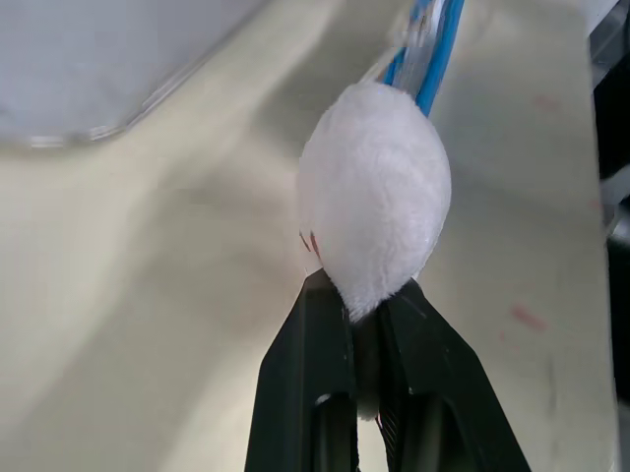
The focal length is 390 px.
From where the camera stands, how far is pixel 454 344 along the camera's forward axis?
6.6 centimetres

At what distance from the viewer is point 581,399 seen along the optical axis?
17.0cm

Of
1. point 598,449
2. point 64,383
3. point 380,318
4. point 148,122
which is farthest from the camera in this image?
point 148,122

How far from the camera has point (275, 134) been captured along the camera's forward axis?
0.220 meters

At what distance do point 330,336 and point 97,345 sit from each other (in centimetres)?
11.5

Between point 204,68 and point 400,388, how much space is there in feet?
0.774

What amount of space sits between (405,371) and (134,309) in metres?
0.124

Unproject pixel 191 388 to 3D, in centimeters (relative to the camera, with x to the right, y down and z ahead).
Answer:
(-4.5, 5.5, 13.9)

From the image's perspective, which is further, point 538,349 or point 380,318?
point 538,349

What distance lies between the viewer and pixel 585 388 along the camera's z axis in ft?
0.570

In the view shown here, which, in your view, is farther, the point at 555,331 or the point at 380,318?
the point at 555,331

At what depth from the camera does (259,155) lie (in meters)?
0.209

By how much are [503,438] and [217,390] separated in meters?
0.109

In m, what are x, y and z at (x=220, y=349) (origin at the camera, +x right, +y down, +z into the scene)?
(-0.037, 0.043, 0.148)

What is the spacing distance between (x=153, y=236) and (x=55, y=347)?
56 millimetres

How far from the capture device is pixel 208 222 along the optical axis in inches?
7.05

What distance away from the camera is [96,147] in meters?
0.189

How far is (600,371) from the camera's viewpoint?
18.0cm

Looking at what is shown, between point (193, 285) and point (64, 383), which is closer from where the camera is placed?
point (64, 383)

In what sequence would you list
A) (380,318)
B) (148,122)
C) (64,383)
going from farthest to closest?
(148,122) > (64,383) > (380,318)

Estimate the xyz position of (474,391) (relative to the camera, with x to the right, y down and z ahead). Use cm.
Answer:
(2.5, 2.5, 6.1)

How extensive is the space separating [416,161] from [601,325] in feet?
0.609

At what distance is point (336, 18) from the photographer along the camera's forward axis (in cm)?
30.9
